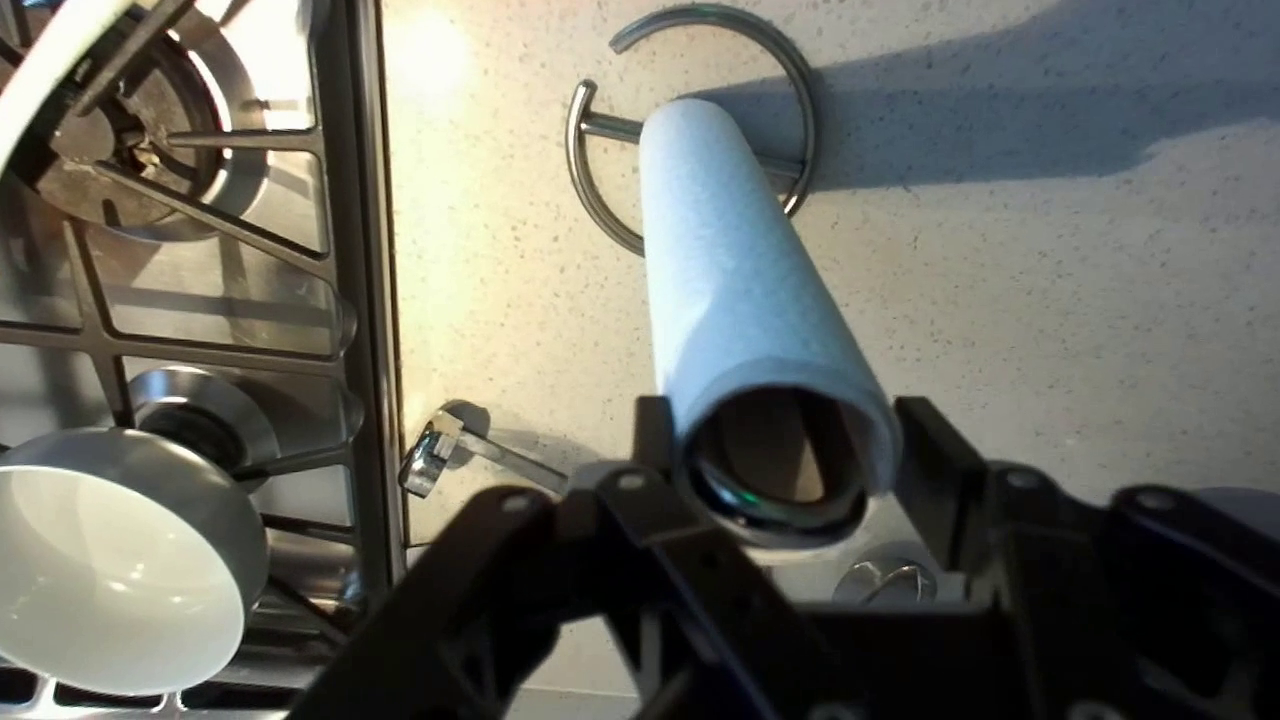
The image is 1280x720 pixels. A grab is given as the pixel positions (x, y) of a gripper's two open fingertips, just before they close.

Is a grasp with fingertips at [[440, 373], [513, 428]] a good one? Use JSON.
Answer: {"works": false, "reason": "misses"}

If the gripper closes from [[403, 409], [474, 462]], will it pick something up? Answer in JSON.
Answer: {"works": true}

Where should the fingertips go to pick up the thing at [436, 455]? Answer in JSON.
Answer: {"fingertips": [[403, 427], [465, 456]]}

